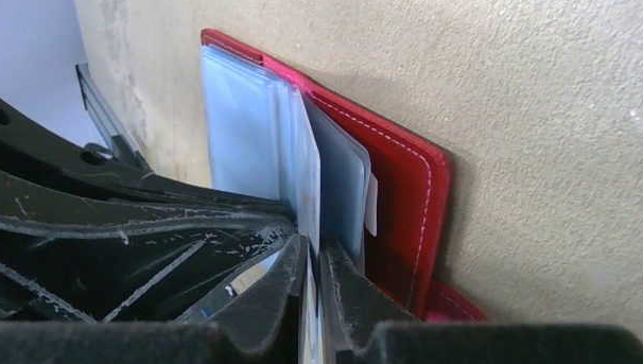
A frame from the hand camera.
Tell me whether the spot at pixel [136, 130] is closer to the camera than the spot at pixel [609, 281]. Reply YES or NO.
NO.
How far away from the viewer does the spot at pixel [630, 263] sit?
8.7 cm.
How far is it from the spot at pixel [243, 120] over to the spot at pixel [496, 80]?
12.2 cm.
Judge whether the spot at pixel [13, 38] lies more than 25 cm away from the camera. Reply YES or NO.
YES.
So which is further, the spot at pixel [243, 120] or the spot at pixel [496, 80]?
The spot at pixel [243, 120].
Using depth, how far is the spot at pixel [630, 263] from the spot at pixel [609, 281]?
0.6 cm.
